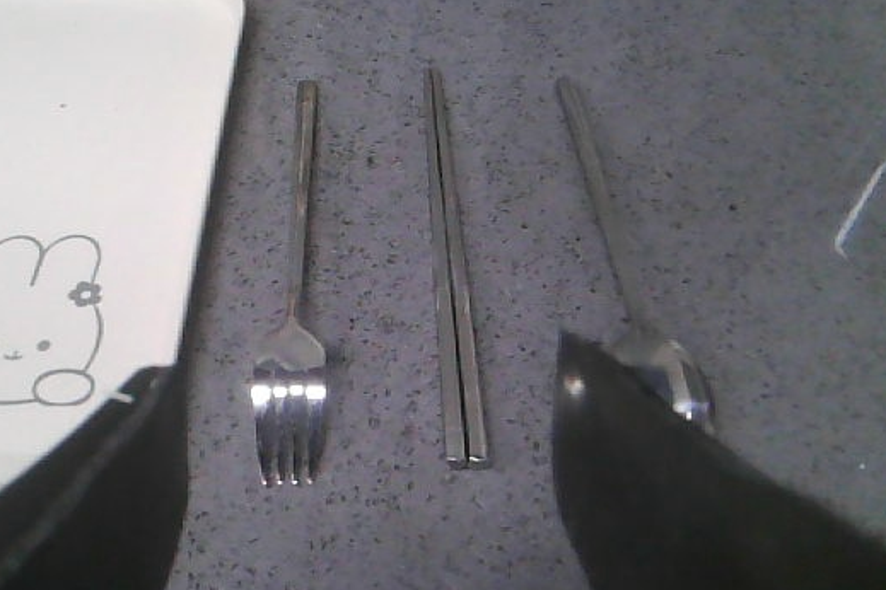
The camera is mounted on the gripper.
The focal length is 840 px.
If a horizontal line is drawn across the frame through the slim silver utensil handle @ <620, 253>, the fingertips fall below it.
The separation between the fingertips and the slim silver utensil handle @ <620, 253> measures 223 mm.
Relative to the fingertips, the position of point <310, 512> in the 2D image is lower.
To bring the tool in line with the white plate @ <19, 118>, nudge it left.
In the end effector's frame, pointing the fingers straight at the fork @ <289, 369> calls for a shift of 28 mm left and 87 mm down.
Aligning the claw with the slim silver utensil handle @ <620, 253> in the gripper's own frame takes 94 mm right and 62 mm down.
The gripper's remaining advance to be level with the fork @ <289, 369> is 149 mm.
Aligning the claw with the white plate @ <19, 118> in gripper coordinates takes 155 mm left and 30 mm down.
